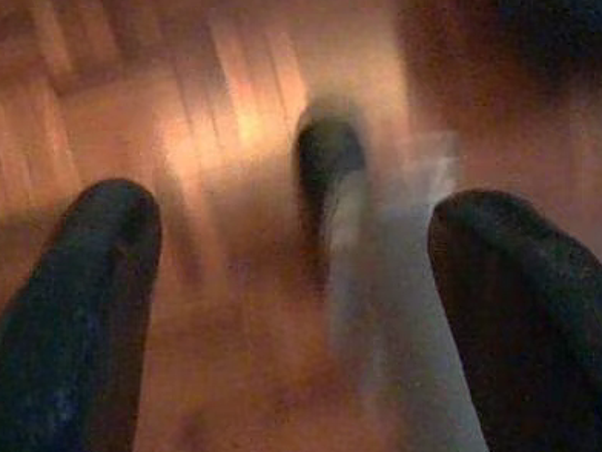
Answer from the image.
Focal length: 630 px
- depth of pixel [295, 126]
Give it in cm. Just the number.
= 63
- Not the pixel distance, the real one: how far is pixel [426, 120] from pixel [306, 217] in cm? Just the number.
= 16
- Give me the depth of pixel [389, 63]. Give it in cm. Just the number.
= 63
